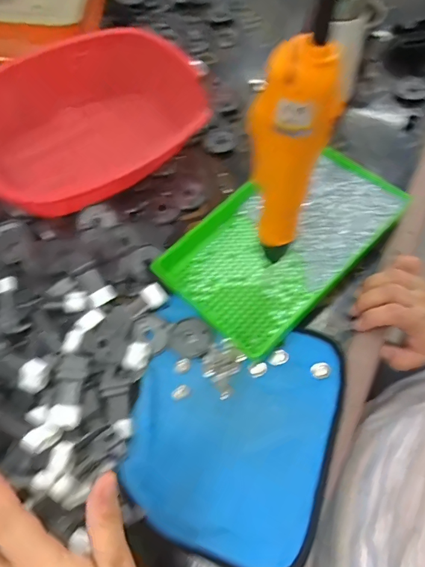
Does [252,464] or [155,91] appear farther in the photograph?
[155,91]

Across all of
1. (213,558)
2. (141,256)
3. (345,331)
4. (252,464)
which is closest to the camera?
(213,558)

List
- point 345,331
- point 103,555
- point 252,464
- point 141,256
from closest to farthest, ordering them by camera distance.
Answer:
point 103,555, point 252,464, point 345,331, point 141,256

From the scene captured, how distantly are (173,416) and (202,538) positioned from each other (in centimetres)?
10.3

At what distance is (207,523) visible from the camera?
1.172ft

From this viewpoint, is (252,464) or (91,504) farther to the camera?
(252,464)

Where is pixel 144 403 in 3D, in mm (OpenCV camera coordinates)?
(-64, 114, 403)

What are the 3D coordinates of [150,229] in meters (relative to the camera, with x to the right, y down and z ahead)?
(-0.072, -0.062, 0.490)

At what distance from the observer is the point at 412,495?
0.314 m

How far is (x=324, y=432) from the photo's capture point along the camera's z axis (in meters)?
0.387

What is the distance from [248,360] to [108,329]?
143mm

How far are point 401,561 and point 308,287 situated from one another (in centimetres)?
23.9

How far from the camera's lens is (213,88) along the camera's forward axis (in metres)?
0.608

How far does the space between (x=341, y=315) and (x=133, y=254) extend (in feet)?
0.763

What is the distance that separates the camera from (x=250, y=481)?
0.375 m

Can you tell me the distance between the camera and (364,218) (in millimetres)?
453

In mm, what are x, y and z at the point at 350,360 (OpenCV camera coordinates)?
(134, 74, 409)

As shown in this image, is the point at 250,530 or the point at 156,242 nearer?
the point at 250,530

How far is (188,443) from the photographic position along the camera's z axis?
1.285 ft

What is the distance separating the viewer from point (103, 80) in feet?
1.613

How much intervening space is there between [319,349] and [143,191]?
29.1 centimetres

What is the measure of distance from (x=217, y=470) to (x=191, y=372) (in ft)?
0.305

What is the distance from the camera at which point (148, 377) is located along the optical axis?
0.413 metres
